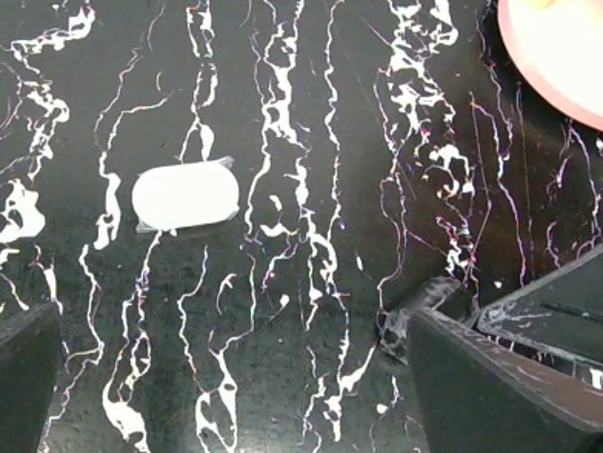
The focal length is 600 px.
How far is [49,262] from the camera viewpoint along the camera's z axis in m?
0.35

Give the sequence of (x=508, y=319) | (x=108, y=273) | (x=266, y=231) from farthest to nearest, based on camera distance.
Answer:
(x=266, y=231)
(x=108, y=273)
(x=508, y=319)

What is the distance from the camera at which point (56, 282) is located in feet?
1.15

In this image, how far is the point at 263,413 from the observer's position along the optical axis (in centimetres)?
35.8

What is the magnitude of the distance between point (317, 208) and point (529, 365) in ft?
1.02

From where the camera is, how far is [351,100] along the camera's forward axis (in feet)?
1.50

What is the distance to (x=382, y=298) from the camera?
16.00 inches

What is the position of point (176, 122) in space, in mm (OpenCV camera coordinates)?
(-87, -72, 410)

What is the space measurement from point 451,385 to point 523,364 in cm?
1.9

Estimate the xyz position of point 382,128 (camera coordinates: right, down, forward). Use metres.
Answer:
(0.059, -0.072, 0.454)

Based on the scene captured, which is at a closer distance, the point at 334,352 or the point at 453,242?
the point at 334,352

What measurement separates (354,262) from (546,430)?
32.4 centimetres

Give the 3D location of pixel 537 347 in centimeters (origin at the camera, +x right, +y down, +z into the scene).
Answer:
(12.3, 6.3, 32.5)

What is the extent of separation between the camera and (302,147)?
43.0 centimetres

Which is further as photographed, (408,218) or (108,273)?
(408,218)

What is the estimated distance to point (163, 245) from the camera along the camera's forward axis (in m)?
0.38

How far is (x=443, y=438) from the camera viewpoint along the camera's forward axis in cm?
12.6

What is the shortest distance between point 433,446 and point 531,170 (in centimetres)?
38.5

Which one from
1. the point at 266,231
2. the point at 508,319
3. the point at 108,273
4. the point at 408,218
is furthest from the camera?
the point at 408,218

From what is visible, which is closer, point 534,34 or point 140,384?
point 140,384

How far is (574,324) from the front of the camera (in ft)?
1.04

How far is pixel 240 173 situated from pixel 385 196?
105 mm

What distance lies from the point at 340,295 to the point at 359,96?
0.16 meters
